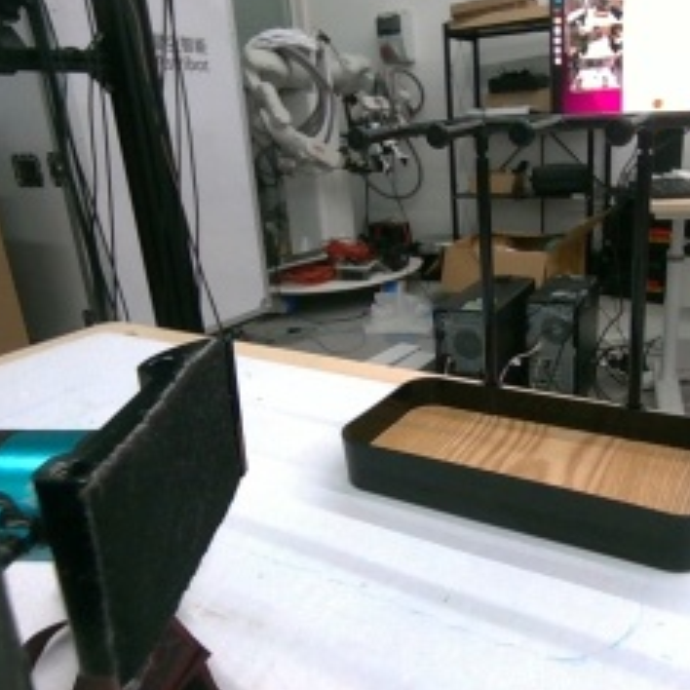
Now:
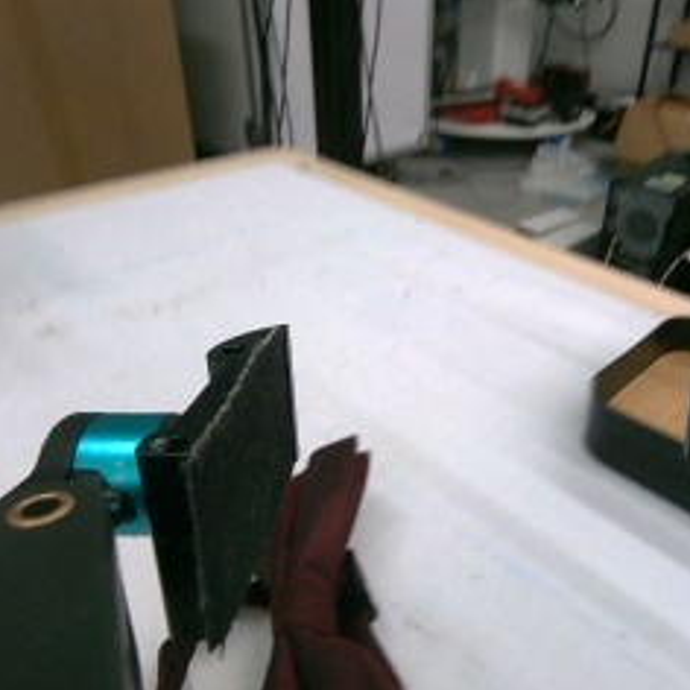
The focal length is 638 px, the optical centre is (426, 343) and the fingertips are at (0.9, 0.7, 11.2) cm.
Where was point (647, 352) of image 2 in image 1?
[392, 408]
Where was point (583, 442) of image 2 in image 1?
[349, 479]
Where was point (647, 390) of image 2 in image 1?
[403, 436]
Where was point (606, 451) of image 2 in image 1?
[367, 481]
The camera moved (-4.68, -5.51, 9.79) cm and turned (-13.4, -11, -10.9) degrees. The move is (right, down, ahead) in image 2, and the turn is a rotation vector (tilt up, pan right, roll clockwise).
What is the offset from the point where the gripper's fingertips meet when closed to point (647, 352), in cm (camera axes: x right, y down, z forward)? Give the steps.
In image 1: (392, 408)
Lens distortion: small
Corrected for the turn = (392, 408) rotated by (13.4, 11, 10.9) degrees = (518, 263)
Disparity in x = 518 - 647 = -129 px
Pixels from centre = 518 - 426 = 92 px
Depth = (focal length × move right - pixels from centre × move ahead) / disparity = (638 × (-4.68) - 92 × 9.79) / (-129) = (-2985.84 - 900.68) / (-129) = -3886.52 / (-129) = 30.1 cm
Right of the camera = (x - centre x) × depth / focal length = (647 - 426) × 30.1 / 638 = 10.4 cm
Down from the camera = (y - centre y) × depth / focal length = (352 - 343) × 30.1 / 638 = 0.4 cm
From the fingertips = (right, down, depth) - fingertips = (10.4, 0.4, 30.1) - (0.9, 0.7, 11.2) = (9.5, -0.3, 18.9) cm
Between the fingers? no
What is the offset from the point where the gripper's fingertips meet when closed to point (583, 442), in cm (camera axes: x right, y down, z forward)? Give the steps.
In image 1: (349, 479)
Lens distortion: small
Corrected for the turn = (349, 479) rotated by (13.4, 11, 10.9) degrees = (462, 323)
Disparity in x = 462 - 583 = -121 px
Pixels from centre = 462 - 426 = 36 px
Depth = (focal length × move right - pixels from centre × move ahead) / disparity = (638 × (-4.68) - 36 × 9.79) / (-121) = (-2985.84 - 352.44) / (-121) = -3338.28 / (-121) = 27.6 cm
Right of the camera = (x - centre x) × depth / focal length = (583 - 426) × 27.6 / 638 = 6.8 cm
Down from the camera = (y - centre y) × depth / focal length = (442 - 343) × 27.6 / 638 = 4.3 cm
From the fingertips = (right, down, depth) - fingertips = (6.8, 4.3, 27.6) - (0.9, 0.7, 11.2) = (5.9, 3.6, 16.4) cm
Between the fingers? no
